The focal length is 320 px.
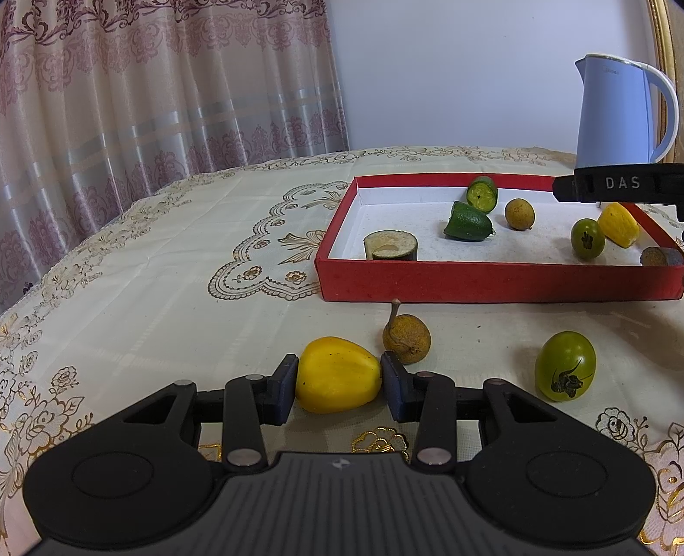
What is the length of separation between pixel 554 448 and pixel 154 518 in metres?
0.081

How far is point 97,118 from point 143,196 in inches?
10.88

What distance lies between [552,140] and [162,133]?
4.370 ft

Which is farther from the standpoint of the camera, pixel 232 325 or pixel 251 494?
pixel 232 325

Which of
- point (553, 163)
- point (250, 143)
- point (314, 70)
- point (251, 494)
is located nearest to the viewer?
point (251, 494)

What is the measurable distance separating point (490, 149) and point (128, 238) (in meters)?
0.682

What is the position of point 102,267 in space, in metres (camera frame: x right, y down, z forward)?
(-0.315, -0.015, 0.343)

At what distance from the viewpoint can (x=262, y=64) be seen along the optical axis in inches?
36.73

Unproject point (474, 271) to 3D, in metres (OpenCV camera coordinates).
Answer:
(0.080, -0.004, 0.185)

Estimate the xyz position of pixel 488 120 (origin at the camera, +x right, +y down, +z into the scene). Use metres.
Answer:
(0.553, -0.600, 1.035)

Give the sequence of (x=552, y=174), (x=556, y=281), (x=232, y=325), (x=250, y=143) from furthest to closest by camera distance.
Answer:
(x=250, y=143), (x=552, y=174), (x=232, y=325), (x=556, y=281)

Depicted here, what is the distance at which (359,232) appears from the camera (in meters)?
0.308

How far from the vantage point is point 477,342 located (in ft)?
0.573

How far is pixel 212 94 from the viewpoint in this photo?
0.840 metres

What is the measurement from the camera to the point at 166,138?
2.501ft

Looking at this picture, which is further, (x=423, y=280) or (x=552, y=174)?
(x=552, y=174)

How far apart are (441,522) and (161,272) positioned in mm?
335

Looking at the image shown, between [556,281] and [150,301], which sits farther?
[150,301]

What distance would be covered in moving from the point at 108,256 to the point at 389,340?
40.9cm

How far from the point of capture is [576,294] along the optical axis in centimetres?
18.0

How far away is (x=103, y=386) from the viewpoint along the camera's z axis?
170 millimetres

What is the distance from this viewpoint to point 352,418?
143 mm

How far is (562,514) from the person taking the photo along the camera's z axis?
0.114 feet
